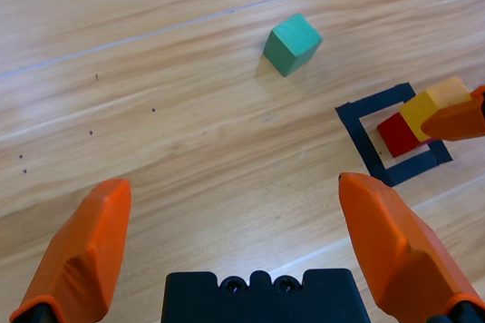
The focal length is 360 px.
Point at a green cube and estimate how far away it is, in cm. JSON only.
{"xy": [291, 44], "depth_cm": 36.4}
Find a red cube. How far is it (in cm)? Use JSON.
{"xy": [395, 132], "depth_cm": 36.9}
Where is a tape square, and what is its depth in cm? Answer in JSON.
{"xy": [359, 133], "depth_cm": 39.0}
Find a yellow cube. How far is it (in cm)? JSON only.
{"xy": [432, 104], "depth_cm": 31.5}
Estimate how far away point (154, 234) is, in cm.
33.8
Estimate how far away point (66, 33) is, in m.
0.385
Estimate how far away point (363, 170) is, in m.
0.379
